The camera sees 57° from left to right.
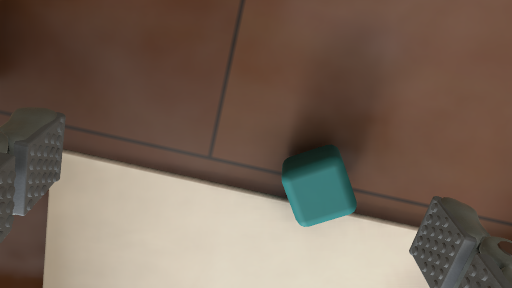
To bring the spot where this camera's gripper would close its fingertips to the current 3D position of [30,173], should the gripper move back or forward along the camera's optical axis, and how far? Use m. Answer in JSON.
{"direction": "back", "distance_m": 0.026}

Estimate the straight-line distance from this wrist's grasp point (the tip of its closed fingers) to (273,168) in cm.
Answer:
4.9

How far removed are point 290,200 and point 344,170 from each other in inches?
0.90

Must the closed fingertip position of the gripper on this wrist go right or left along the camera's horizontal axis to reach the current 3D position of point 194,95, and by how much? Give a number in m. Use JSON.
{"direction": "left", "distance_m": 0.022}

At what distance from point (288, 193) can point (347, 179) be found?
2.2 centimetres

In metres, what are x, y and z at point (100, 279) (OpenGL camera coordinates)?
(-0.072, -0.063, -0.218)

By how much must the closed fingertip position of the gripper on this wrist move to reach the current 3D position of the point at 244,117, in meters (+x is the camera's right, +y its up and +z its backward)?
(-0.002, 0.024, -0.039)

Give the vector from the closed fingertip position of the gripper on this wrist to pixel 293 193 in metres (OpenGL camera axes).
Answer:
(0.016, -0.005, -0.024)

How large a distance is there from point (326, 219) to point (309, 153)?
27 millimetres

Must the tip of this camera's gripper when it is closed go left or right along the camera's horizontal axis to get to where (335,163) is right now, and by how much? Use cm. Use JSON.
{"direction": "right", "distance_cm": 3.1}

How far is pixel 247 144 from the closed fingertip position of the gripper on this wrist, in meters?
0.046

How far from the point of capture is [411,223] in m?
0.205

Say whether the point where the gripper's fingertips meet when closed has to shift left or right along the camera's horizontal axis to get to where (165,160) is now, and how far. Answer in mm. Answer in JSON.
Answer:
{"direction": "left", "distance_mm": 36}

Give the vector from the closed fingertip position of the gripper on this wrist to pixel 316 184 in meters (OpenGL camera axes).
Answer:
(0.024, -0.001, -0.022)

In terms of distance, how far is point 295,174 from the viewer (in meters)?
0.172

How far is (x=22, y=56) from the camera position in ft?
0.595

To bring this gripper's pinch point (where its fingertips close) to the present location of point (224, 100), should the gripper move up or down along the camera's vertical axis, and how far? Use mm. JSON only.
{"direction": "up", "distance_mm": 31}

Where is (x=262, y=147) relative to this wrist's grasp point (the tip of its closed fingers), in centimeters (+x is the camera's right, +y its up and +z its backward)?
(0.5, 1.2, -4.4)

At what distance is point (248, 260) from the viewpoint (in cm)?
21.1

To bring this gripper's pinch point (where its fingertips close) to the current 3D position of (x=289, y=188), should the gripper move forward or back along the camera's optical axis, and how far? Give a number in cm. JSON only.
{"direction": "forward", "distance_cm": 2.4}
